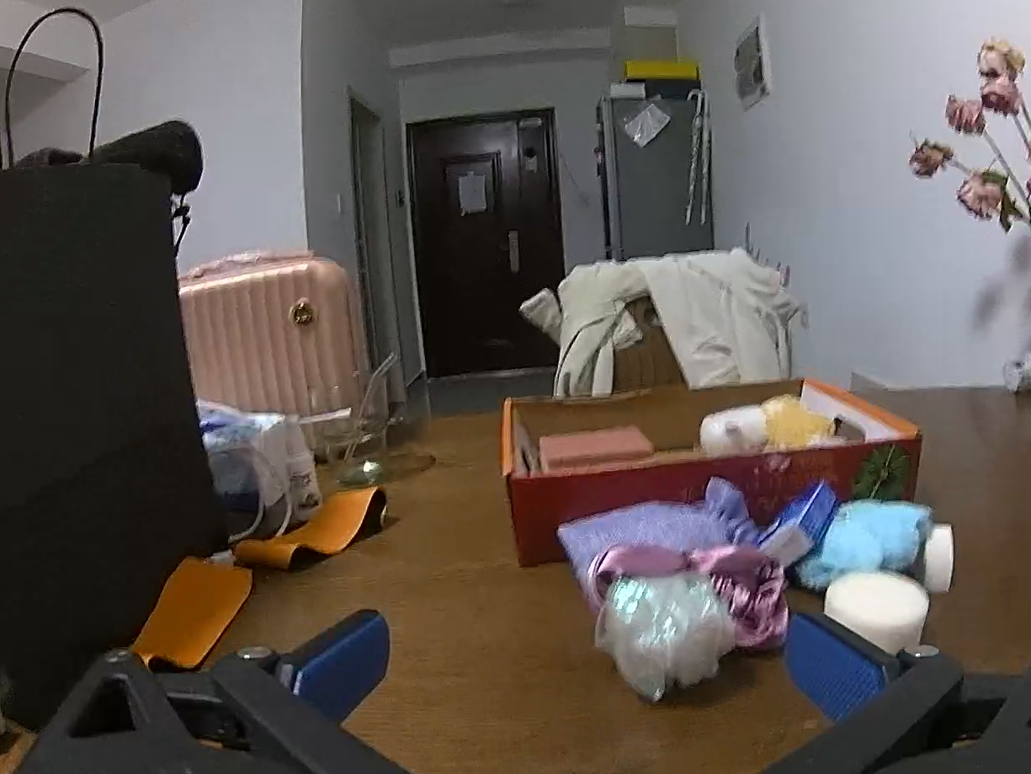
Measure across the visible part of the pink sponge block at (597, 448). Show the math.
True size ≈ 10.4 cm
Edge pixels: (539, 455), (650, 442)
Apparent size = √((650 - 539)² + (455 - 442)²) = 112 px
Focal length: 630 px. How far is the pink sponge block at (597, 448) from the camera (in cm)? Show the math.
Depth = focal length × true size / apparent size = 630 × 10.4 / 112 = 58.5 cm
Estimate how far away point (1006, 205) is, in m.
0.740
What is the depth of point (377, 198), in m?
3.834
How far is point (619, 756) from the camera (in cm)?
26.4
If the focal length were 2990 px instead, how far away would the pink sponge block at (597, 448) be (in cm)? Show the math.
Depth = focal length × true size / apparent size = 2990 × 10.4 / 112 = 277.6 cm
